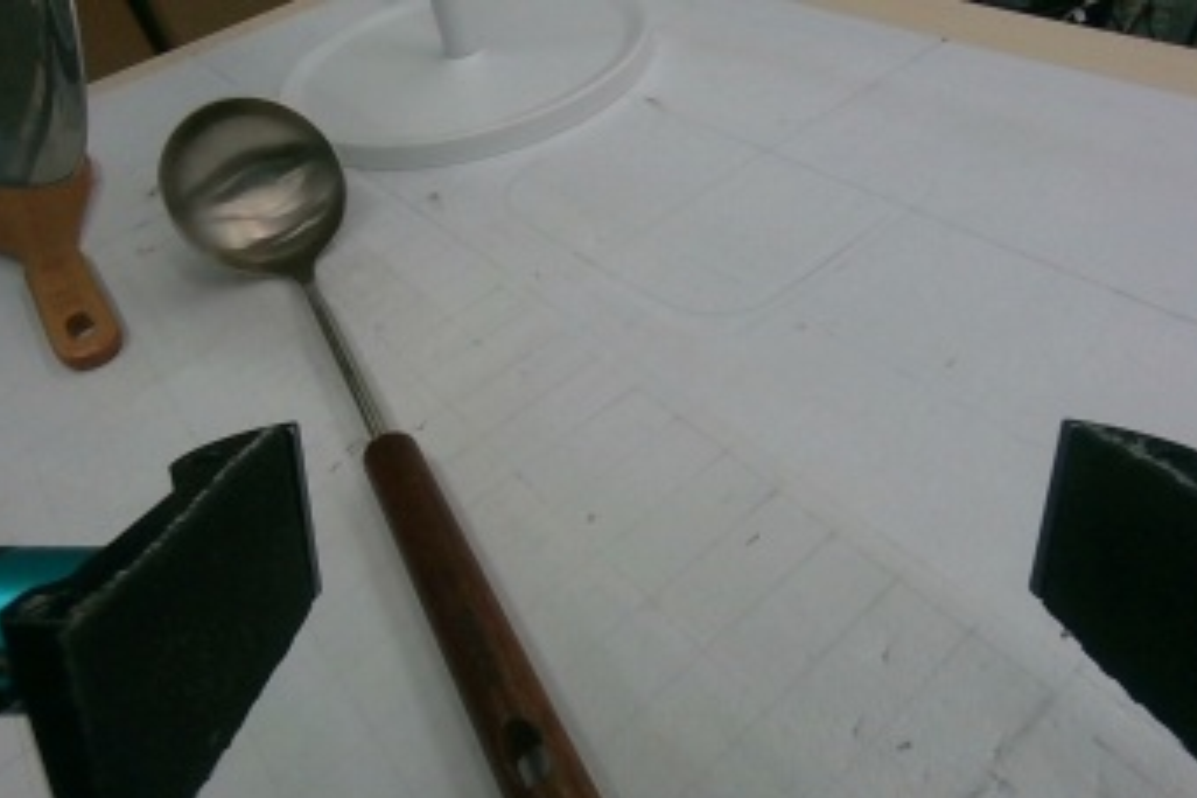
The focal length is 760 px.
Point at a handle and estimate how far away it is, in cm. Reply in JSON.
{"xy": [547, 789], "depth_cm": 15.0}
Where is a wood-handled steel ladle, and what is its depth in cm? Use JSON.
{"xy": [250, 166], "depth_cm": 30.4}
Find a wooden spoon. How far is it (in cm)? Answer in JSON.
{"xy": [15, 218], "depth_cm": 37.5}
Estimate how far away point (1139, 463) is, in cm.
7.1
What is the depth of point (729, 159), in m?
0.327
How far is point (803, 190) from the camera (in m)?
0.303
